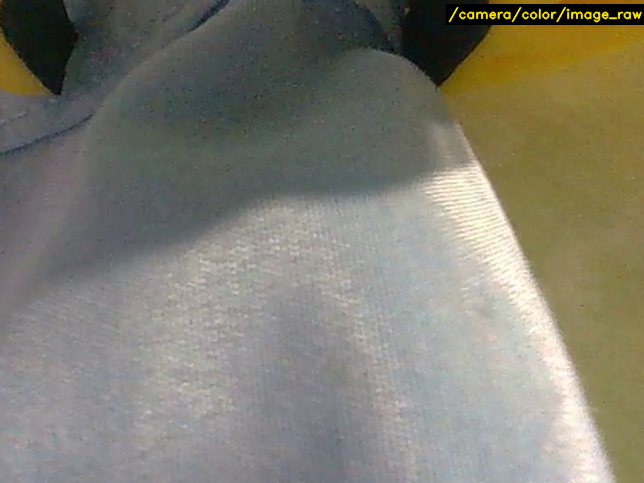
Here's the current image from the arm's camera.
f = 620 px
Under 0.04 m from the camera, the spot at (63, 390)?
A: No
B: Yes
A
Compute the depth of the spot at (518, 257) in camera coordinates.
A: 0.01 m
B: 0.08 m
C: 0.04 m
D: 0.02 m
B
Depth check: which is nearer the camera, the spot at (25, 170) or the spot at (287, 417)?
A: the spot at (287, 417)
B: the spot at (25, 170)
A
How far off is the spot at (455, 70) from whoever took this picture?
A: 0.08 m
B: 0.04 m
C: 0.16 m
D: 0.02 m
A
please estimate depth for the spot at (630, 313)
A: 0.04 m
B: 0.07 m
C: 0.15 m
B
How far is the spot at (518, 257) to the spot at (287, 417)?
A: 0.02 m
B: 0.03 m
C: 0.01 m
B
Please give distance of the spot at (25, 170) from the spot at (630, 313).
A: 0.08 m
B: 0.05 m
A
